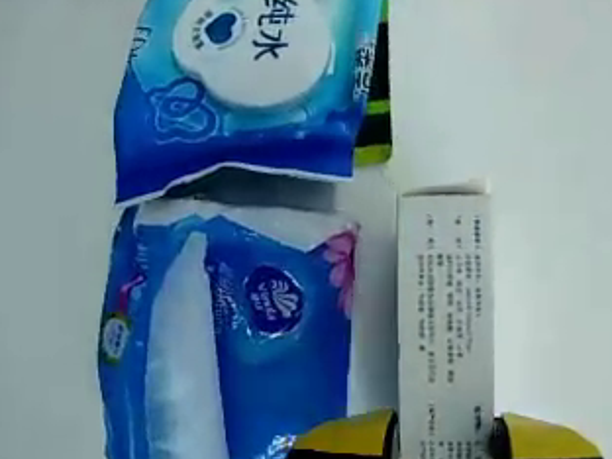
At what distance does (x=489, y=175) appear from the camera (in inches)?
6.83

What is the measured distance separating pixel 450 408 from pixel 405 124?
0.13m

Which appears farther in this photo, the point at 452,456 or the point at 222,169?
the point at 222,169

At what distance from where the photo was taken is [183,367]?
114mm

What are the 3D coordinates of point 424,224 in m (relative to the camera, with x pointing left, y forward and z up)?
(-0.033, 0.112, 0.001)

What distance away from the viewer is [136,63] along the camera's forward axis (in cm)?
16.5

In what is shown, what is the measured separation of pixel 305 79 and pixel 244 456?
0.433 feet

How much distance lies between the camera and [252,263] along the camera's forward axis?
0.401ft

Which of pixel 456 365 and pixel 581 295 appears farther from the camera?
pixel 581 295

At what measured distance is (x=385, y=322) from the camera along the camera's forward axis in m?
0.17

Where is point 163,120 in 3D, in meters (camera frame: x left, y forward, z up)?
(0.060, 0.158, 0.042)

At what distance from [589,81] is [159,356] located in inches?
9.21

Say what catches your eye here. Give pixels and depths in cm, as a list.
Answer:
- long white carton [448,365]: 10.5 cm
- blue tissue pack [224,354]: 11.2 cm

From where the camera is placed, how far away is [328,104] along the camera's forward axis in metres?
0.15

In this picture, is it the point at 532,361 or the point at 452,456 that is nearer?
the point at 452,456

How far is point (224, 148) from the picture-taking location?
0.15 m

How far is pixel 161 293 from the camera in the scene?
124 mm

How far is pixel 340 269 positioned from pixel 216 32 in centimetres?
11.4
